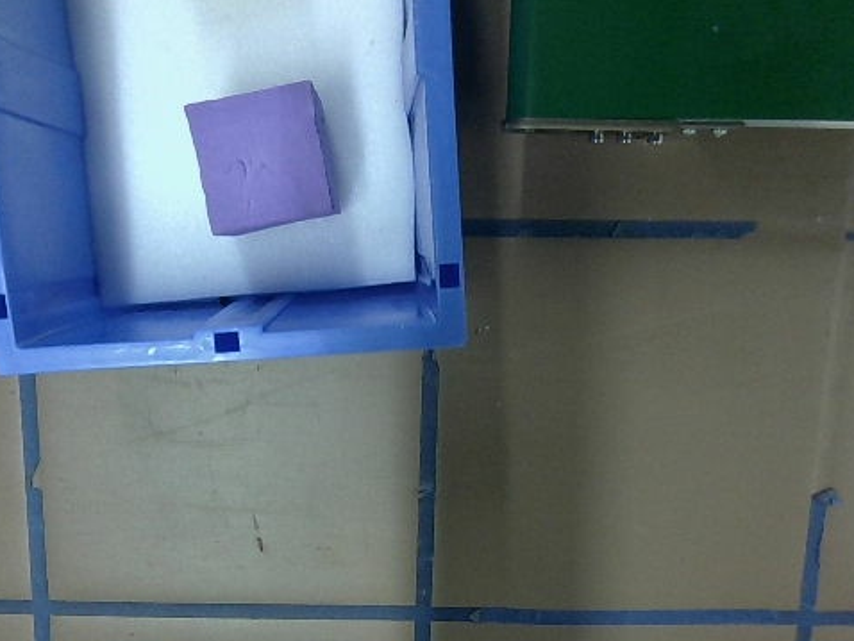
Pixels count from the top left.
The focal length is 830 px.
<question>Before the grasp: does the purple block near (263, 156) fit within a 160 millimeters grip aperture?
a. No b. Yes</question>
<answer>b</answer>
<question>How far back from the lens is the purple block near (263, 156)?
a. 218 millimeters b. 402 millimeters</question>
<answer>b</answer>
